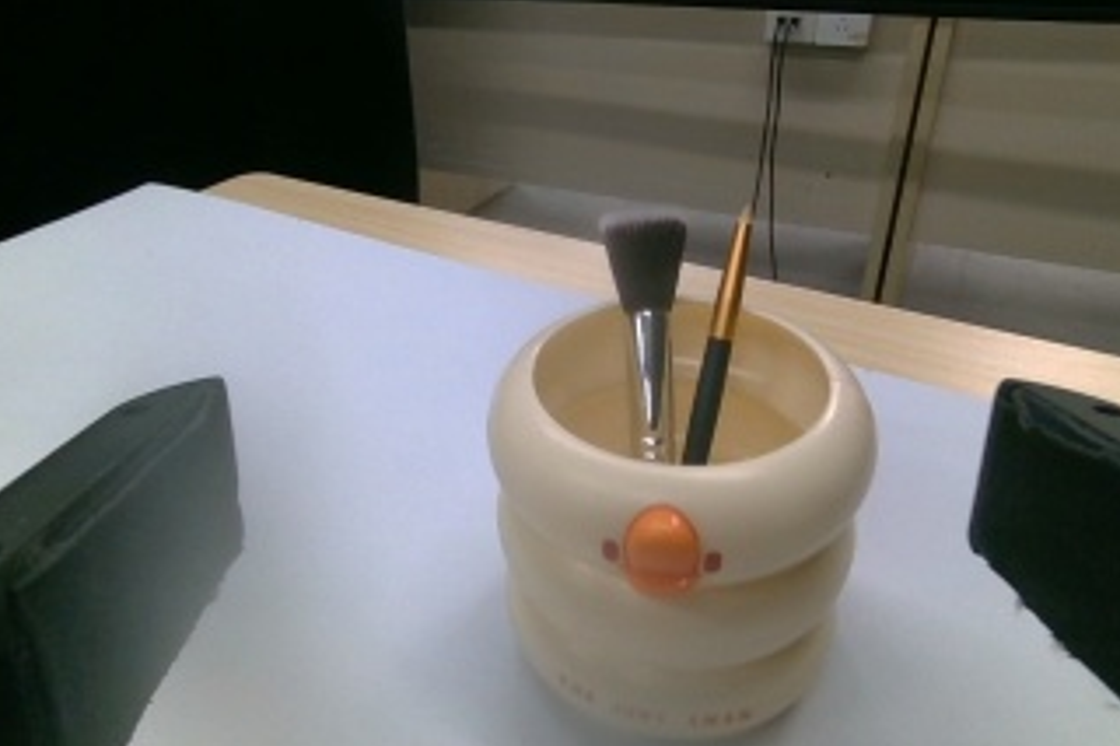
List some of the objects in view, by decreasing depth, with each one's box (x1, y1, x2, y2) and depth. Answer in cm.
- white power outlet: [763, 11, 872, 49], 130.3 cm
- makeup brush: [602, 214, 686, 462], 21.9 cm
- cream ceramic cup: [490, 301, 875, 739], 18.5 cm

